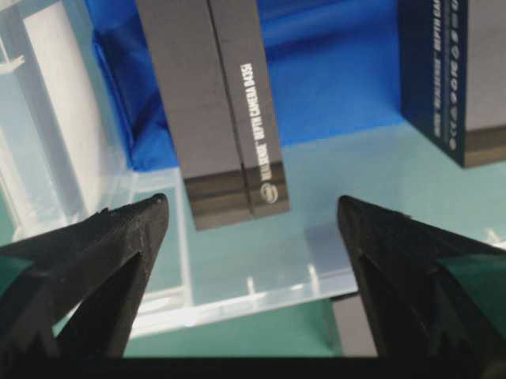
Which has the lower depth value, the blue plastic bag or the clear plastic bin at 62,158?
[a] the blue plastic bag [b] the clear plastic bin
[b]
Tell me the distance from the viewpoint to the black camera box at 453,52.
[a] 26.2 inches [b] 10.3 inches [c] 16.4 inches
[b]
